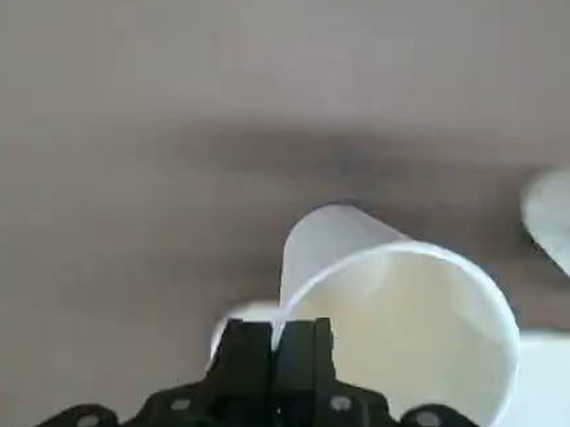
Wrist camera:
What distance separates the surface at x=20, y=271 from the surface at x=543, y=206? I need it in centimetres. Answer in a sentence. The surface at x=20, y=271 and the surface at x=543, y=206 sit about 31.1cm from each other.
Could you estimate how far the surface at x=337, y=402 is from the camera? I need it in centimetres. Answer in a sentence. The surface at x=337, y=402 sits 10.4cm from the camera.
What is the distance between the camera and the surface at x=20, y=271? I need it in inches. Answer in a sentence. The surface at x=20, y=271 has a depth from the camera of 13.0in.
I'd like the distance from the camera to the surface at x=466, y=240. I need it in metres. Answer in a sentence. The distance between the lens and the surface at x=466, y=240 is 0.309m.
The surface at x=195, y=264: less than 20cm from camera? no
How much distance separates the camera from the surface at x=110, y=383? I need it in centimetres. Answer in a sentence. The surface at x=110, y=383 has a depth from the camera of 34.3cm.
